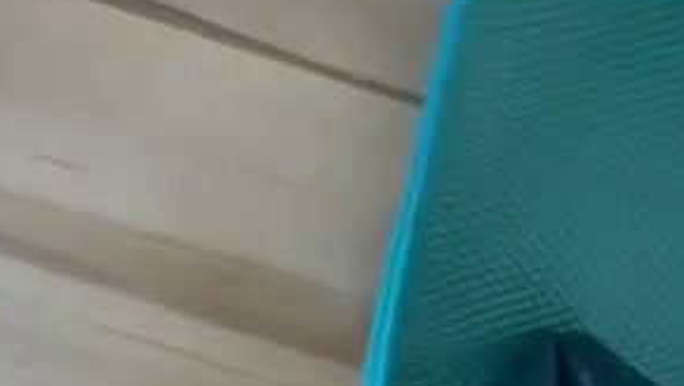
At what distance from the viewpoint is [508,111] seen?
0.325ft

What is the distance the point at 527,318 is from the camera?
98 mm

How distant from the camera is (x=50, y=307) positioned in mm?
115

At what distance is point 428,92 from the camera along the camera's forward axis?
10.2cm

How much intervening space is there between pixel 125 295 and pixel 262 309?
0.02 meters

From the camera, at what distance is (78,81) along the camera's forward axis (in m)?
0.12

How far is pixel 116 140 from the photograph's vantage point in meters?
0.12

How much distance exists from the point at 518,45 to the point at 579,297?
3.4 centimetres

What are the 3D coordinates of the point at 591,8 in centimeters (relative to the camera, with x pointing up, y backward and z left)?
(2.4, -9.7, -3.2)

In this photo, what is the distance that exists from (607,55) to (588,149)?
0.01 m

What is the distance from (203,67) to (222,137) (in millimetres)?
10

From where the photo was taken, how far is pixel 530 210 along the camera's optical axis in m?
0.10

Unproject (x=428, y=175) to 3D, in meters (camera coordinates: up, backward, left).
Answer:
(0.002, -0.101, -0.012)

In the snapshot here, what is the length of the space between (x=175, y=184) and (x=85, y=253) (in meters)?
0.02

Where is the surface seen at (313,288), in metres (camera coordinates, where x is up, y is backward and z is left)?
(-0.013, -0.109, 0.003)

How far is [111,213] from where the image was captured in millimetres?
114

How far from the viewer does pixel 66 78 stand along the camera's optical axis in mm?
116

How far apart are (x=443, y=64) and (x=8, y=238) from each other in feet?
0.21
